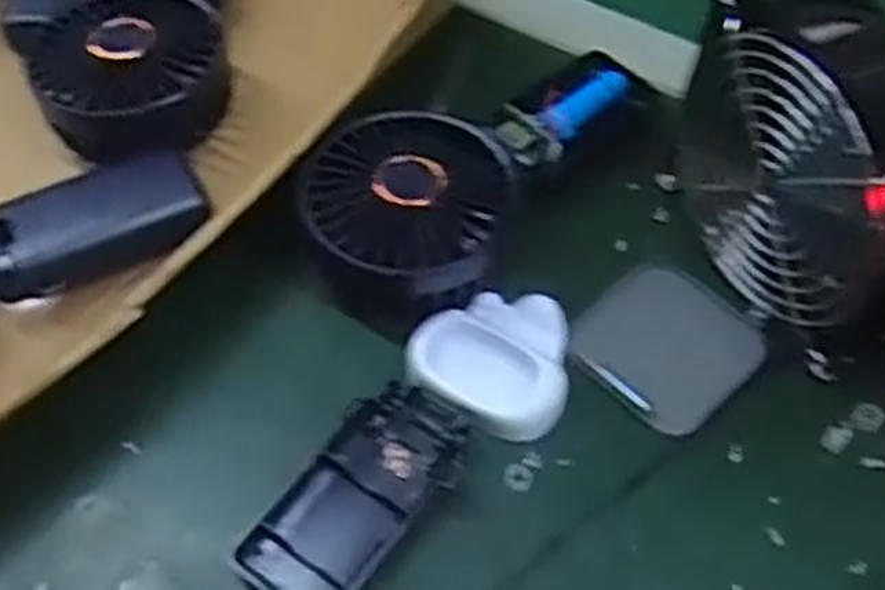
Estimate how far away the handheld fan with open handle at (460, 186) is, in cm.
45.5
